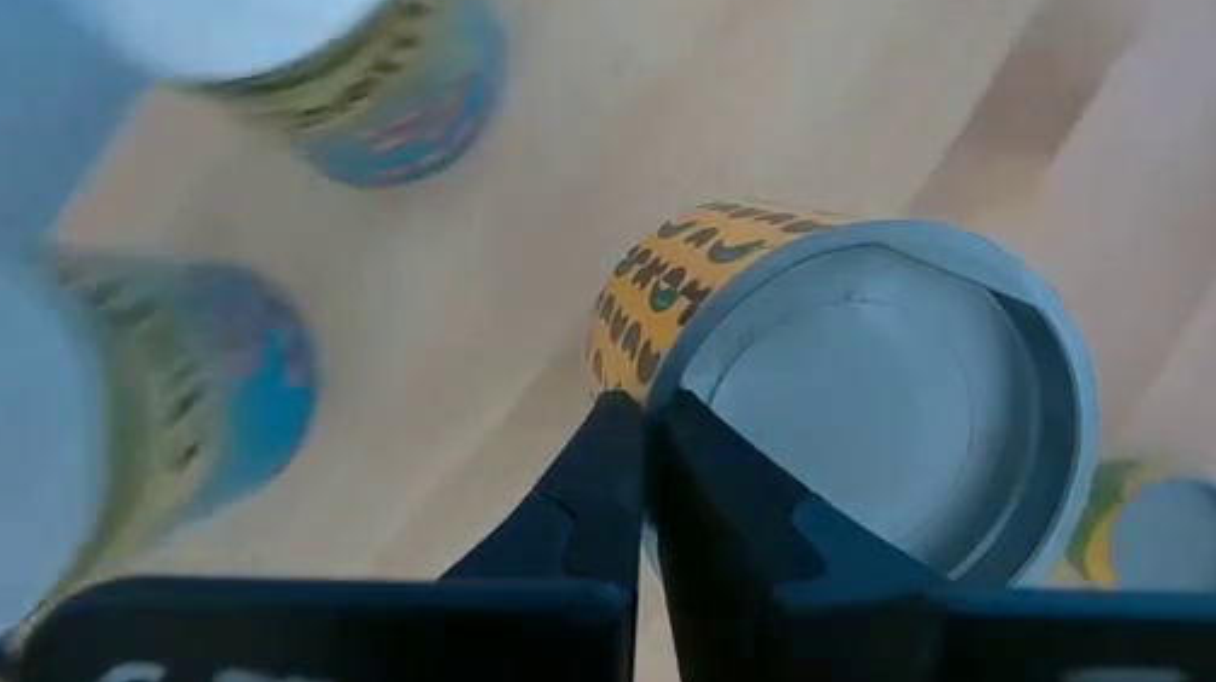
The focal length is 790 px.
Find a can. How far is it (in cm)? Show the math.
Location: (876, 342)
Endpoints: (647, 239), (1088, 471)
Span in pixels = sqrt((1088 - 647)^2 + (471 - 239)^2) = 498 px
Actual span: about 7.8 cm
Depth = focal length * actual span / span in pixels = 790 * 7.8 / 498 = 12.4 cm
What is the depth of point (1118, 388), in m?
0.36
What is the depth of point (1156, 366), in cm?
35.9
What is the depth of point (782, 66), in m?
0.22
